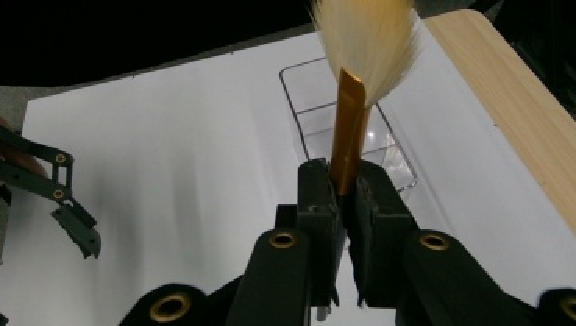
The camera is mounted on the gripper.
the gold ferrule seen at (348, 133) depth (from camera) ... 8.6 centimeters.
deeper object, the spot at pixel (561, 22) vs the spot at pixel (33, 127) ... The spot at pixel (561, 22).
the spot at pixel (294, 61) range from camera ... 41.2 centimeters.
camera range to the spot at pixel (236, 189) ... 33.6 centimeters.
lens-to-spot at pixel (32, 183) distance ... 21.9 centimeters.
